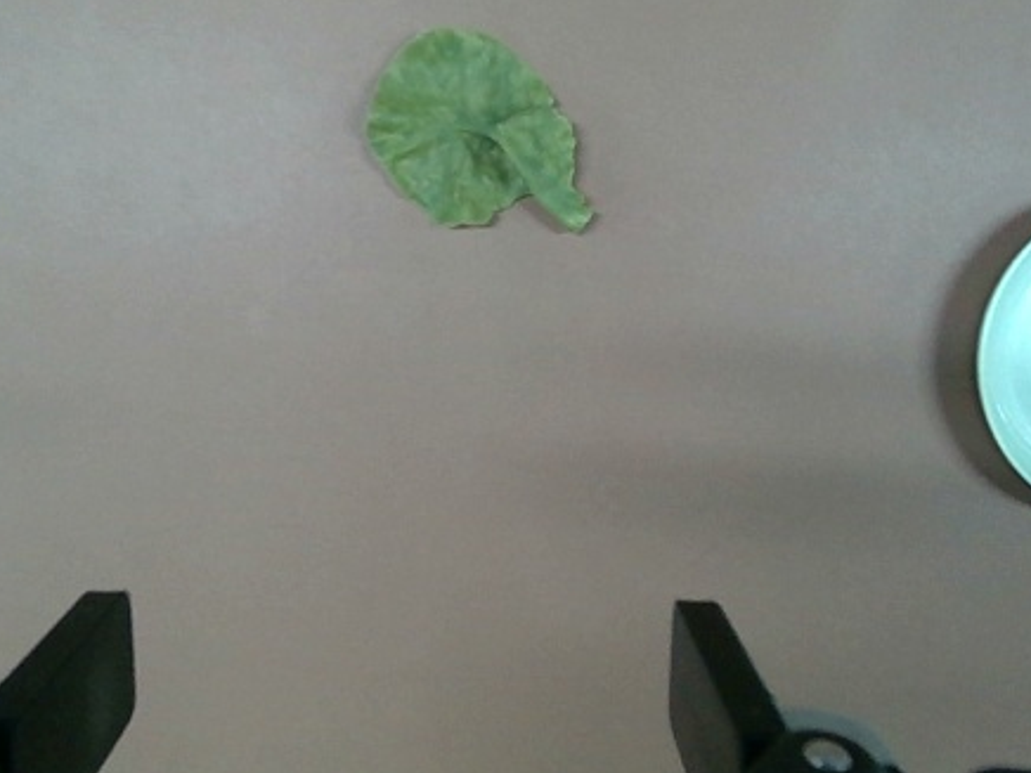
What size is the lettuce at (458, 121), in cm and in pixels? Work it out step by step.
Physical span ≈ 14.2 cm
Opposite edges: (394, 57), (563, 226)
Span in the image = sqrt((563 - 394)^2 + (226 - 57)^2) = 239 px
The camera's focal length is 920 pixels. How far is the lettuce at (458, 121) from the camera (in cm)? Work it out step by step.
Depth = focal length * physical span / span in the image = 920 * 14.2 / 239 = 54.7 cm
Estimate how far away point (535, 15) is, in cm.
54.6
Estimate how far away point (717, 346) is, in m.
0.559
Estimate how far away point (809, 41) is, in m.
0.545
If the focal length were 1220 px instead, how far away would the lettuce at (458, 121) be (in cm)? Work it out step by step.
Depth = focal length * physical span / span in the image = 1220 * 14.2 / 239 = 72.5 cm
